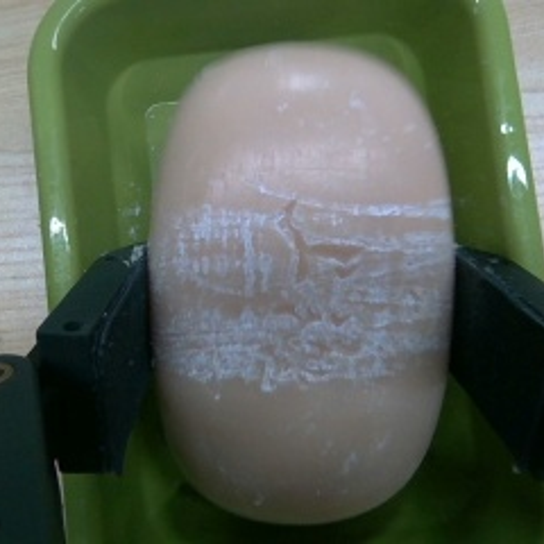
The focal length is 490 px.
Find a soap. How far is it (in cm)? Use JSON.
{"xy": [300, 234], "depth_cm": 7.0}
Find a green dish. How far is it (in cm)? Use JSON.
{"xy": [121, 53], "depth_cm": 10.9}
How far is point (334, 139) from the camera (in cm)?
7.1
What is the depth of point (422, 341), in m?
0.076
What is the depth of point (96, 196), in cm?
10.5
